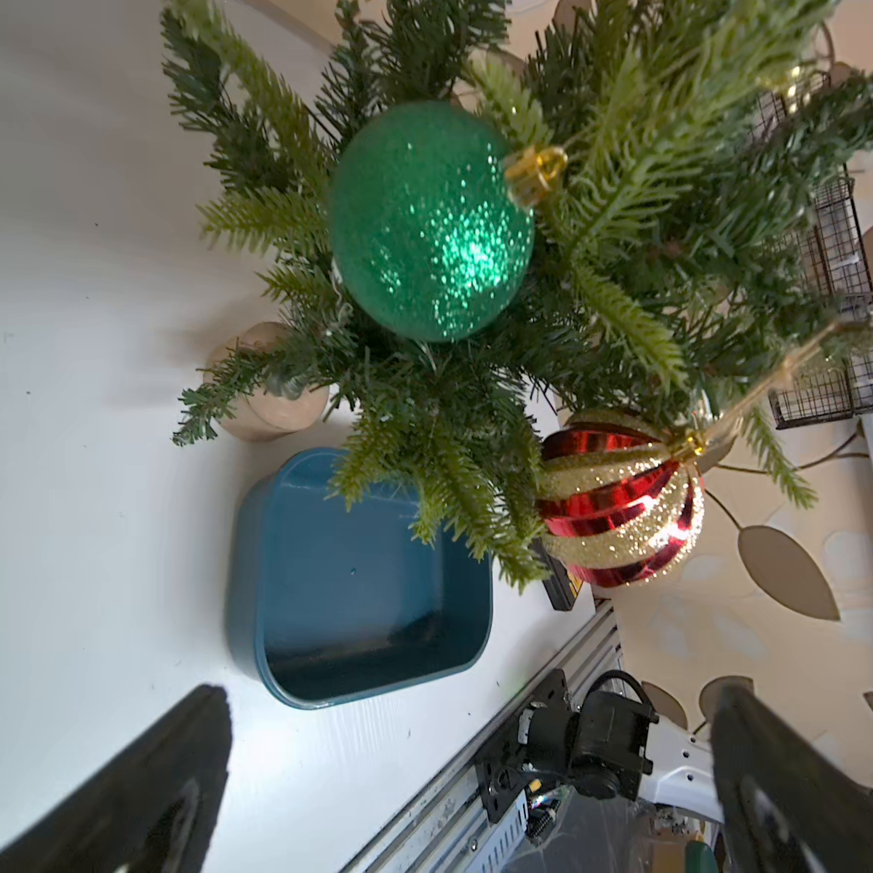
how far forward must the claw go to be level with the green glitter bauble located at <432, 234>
Around 5.6 cm.
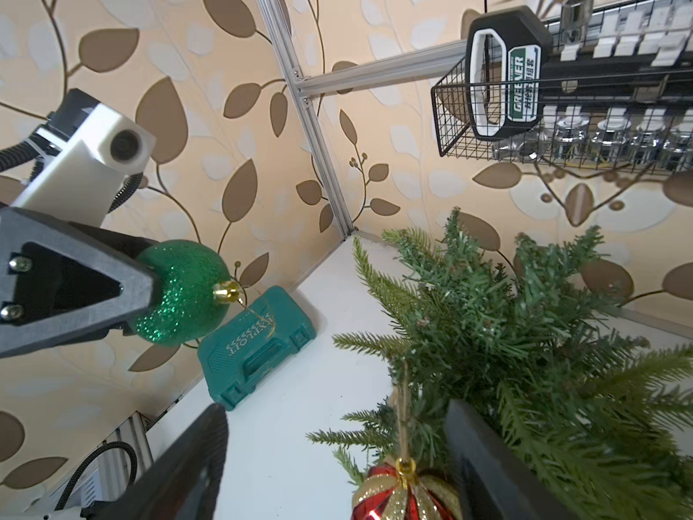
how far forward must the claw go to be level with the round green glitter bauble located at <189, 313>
Around 4.9 cm.
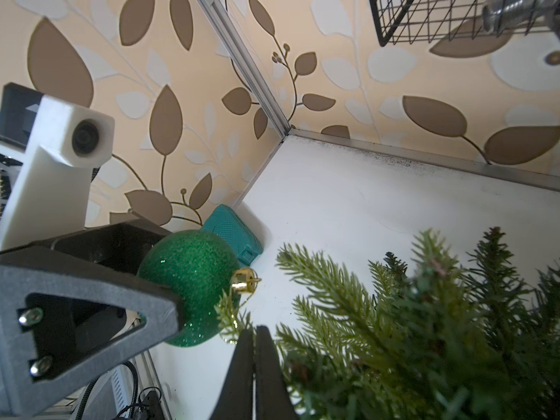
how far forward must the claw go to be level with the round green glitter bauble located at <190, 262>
Around 2.8 cm.
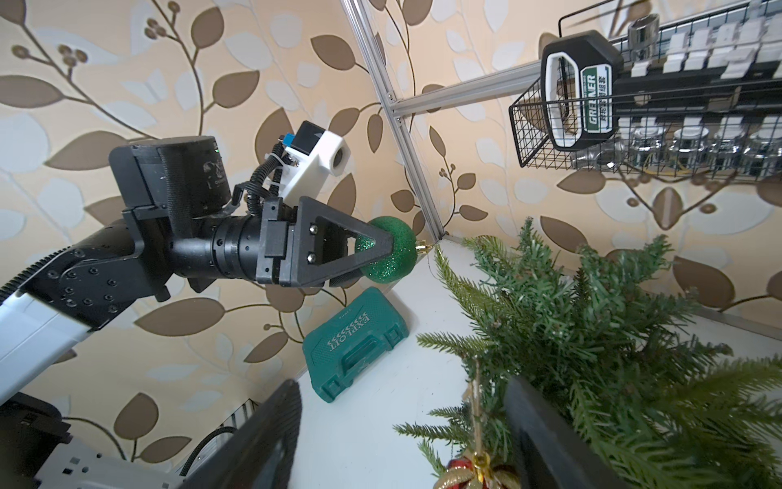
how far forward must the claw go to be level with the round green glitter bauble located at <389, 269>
Around 13.2 cm.
